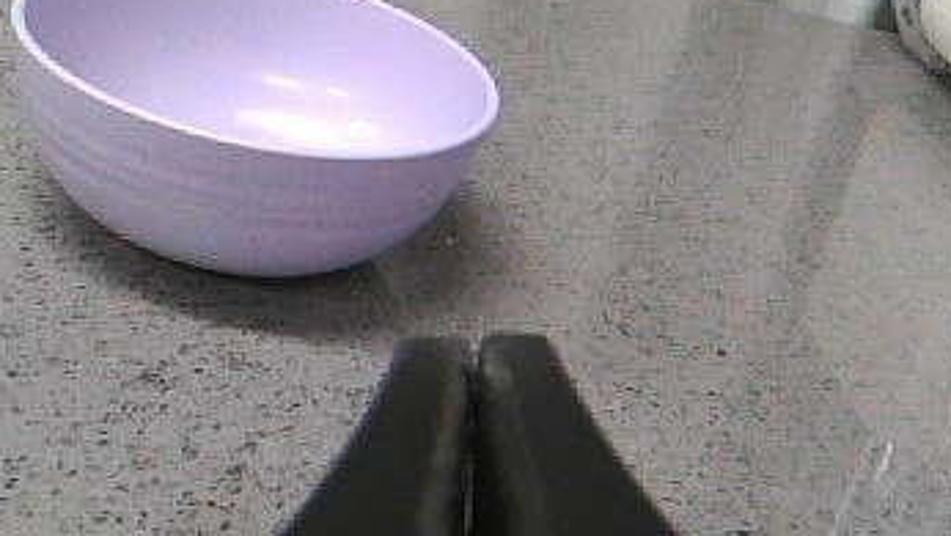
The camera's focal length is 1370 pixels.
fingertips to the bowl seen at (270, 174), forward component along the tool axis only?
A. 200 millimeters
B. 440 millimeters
A. 200 millimeters
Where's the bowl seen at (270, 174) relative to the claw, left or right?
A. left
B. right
A. left
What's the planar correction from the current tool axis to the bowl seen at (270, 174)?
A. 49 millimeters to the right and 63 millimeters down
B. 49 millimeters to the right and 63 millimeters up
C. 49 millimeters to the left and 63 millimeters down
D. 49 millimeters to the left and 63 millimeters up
C. 49 millimeters to the left and 63 millimeters down
